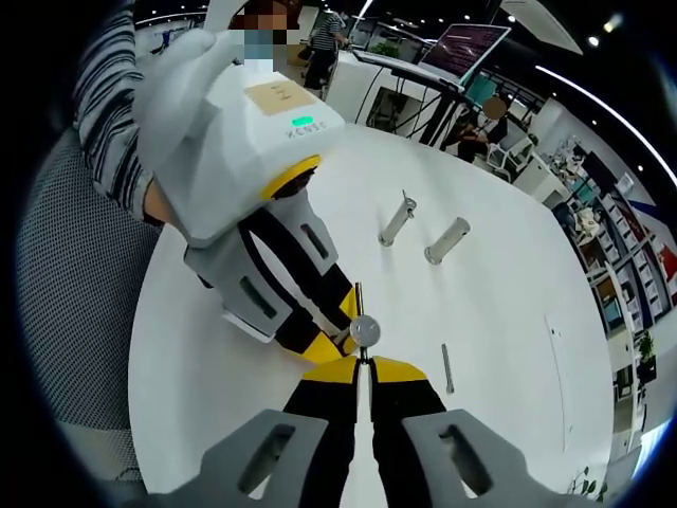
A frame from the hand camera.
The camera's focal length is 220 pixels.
depth at the spot at (497, 325):
9 inches
the spot at (199, 416) camera depth:
4 inches
the spot at (529, 295)/the spot at (367, 399) closer to camera:
The spot at (367, 399)
